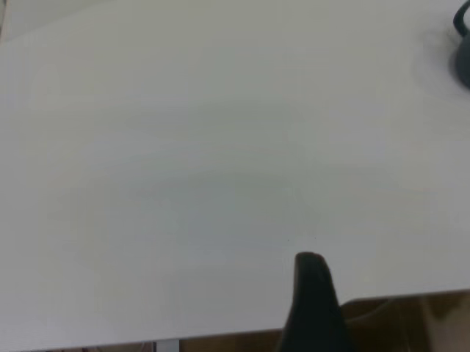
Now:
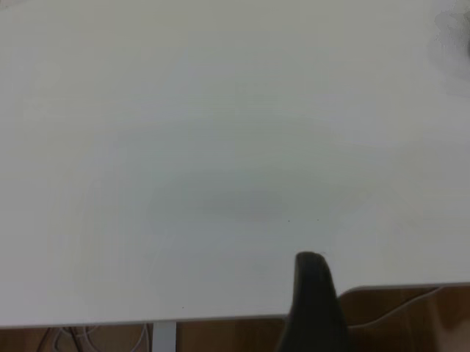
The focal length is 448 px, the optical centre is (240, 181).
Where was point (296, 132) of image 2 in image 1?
[291, 153]
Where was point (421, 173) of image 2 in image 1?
[408, 188]
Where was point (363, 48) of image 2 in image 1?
[350, 68]
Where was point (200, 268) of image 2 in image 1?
[210, 287]
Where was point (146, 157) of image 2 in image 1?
[152, 183]
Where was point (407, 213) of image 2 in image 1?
[398, 227]
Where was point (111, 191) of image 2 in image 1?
[121, 218]
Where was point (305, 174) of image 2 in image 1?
[302, 193]
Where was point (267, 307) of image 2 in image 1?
[273, 322]
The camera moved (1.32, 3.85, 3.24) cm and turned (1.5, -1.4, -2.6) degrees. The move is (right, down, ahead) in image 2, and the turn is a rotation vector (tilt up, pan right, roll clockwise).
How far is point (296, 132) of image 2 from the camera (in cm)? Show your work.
Same point in image 1: (291, 153)
Lens distortion: small
Without the rotation = (291, 153) rotated by (-1.5, 1.4, 2.6) degrees = (303, 167)
Shift in y = 167 − 132 = 35 px
Pixels from centre = 167 − 181 = -14 px
Depth = (focal length × move down − pixels from centre × move ahead) / shift = (448 × 3.85 − (-14) × 3.24) / 35 = (1724.8 − (-45.36)) / 35 = 1770.16 / 35 = 50.6 cm
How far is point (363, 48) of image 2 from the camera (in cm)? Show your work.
Same point in image 1: (350, 68)
Lens distortion: small
Without the rotation = (350, 68) rotated by (-1.5, 1.4, 2.6) degrees = (366, 85)
Shift in y = 85 − 48 = 37 px
Pixels from centre = 85 − 181 = -96 px
Depth = (focal length × move down − pixels from centre × move ahead) / shift = (448 × 3.85 − (-96) × 3.24) / 37 = (1724.8 − (-311.04)) / 37 = 2035.84 / 37 = 55.0 cm
